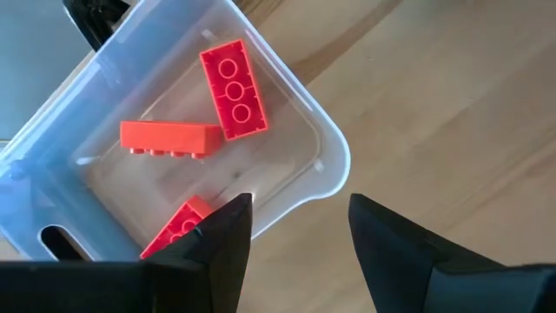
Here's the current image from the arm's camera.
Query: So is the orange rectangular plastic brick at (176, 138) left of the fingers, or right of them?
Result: left
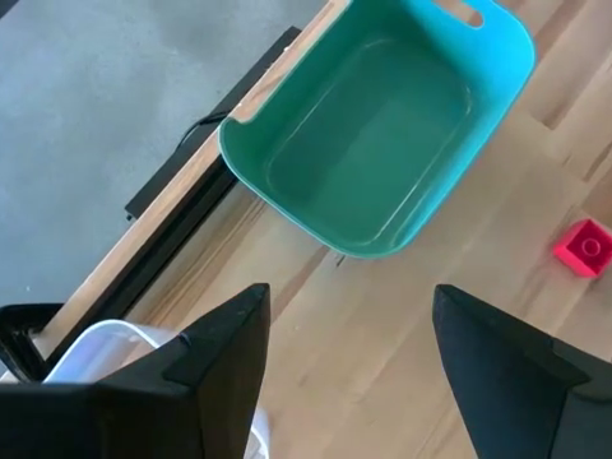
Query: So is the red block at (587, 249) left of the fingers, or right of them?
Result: right
